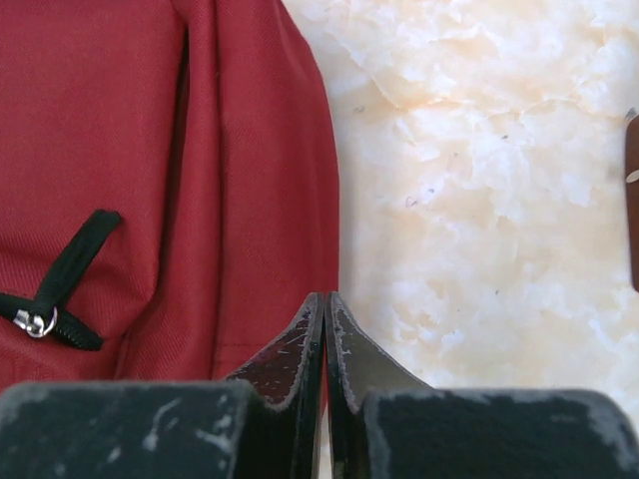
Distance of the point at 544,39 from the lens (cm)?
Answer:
25.9 cm
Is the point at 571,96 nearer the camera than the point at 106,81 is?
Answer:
No
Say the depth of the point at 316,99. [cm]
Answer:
20.6 cm
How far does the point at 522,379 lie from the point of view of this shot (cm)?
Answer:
21.8 cm
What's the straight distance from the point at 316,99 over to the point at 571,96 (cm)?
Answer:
15.9 cm
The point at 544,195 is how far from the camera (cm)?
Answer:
23.8 cm
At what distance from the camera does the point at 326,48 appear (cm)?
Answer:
27.1 cm
